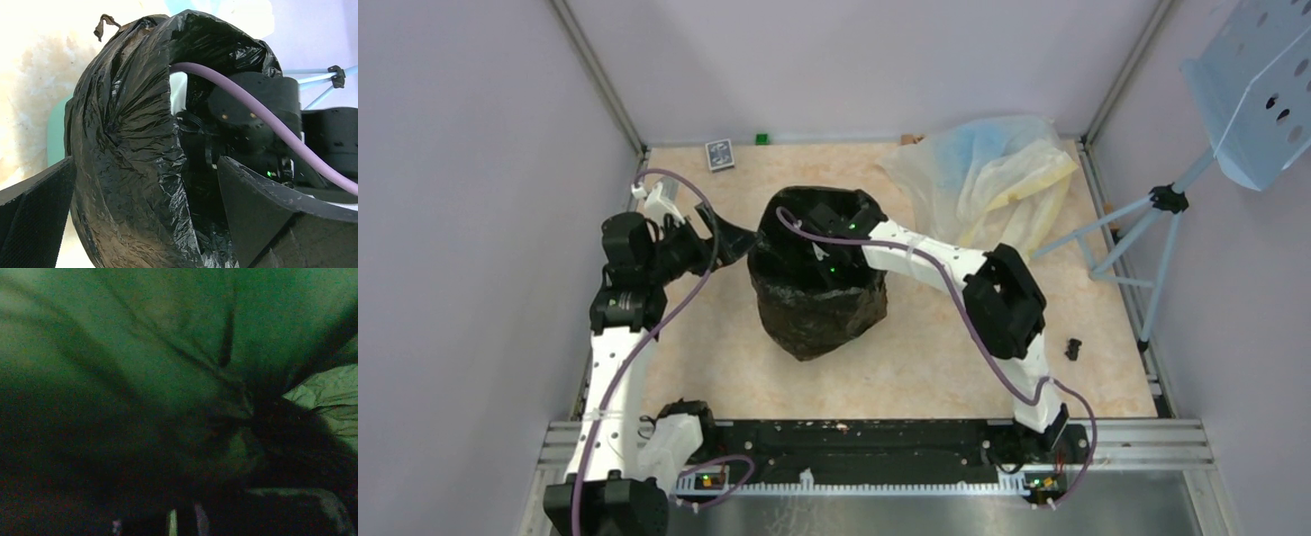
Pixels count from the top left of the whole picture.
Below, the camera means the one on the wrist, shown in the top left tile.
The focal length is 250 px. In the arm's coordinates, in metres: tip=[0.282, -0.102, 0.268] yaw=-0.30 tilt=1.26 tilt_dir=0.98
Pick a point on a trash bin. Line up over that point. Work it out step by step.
Trash bin: pixel (54, 128)
Where the gripper would land: (91, 172)
Error right in the picture ≈ 0.033 m (measured in the arm's xy plane; from this camera angle, the point appears left of the landing spot)
Error up in the picture ≈ 0.084 m
Picture right, in the arm's axes = (cos(yaw), sin(yaw)) = (cos(-0.30), sin(-0.30)) = (0.955, -0.296)
Picture up, in the arm's axes = (-sin(yaw), cos(yaw)) = (0.296, 0.955)
Move = error right · picture right + error up · picture up = 0.033 · (0.955, -0.296) + 0.084 · (0.296, 0.955) = (0.056, 0.070) m
Target = tip + move = (0.282, -0.102) + (0.056, 0.070) = (0.338, -0.032) m
Distance to move = √(0.056² + 0.070²) = 0.090 m
Lined up before the move (within 0.02 m)? 0.090 ≥ 0.02, so no
